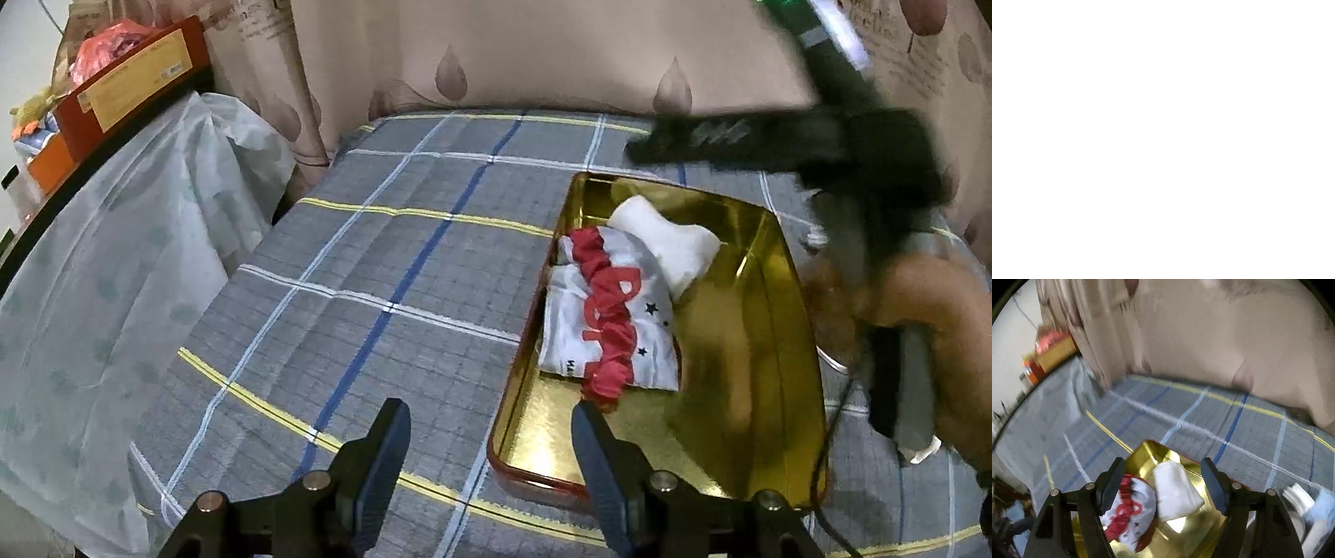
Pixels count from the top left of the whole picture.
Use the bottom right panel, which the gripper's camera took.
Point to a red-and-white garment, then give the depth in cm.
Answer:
[1131,513], 15.0 cm

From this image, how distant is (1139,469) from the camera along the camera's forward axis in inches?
8.48

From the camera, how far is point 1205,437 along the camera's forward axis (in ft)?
0.775

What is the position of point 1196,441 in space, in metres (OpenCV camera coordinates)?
(0.060, 0.031, 0.237)

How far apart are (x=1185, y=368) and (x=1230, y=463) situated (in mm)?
254

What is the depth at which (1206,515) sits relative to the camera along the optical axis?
5.81 inches

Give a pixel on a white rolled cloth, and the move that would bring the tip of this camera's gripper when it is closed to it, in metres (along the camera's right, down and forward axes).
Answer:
[1176,491], offset (0.016, 0.052, 0.028)

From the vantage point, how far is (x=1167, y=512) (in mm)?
141

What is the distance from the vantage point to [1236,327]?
0.176 meters

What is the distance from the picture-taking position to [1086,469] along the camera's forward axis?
24.5cm

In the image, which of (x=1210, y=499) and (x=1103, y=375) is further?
(x=1103, y=375)

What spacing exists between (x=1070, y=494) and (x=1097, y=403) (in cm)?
42.3

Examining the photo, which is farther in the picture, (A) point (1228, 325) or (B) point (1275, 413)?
(B) point (1275, 413)

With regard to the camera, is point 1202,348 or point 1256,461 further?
point 1202,348

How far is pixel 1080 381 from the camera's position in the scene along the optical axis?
2.158 feet

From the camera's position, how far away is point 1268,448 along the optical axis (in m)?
0.183

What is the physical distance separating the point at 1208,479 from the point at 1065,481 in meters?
0.317

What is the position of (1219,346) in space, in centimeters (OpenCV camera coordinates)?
(12.0, -16.5, 22.7)

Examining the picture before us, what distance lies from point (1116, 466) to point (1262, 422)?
0.273 metres
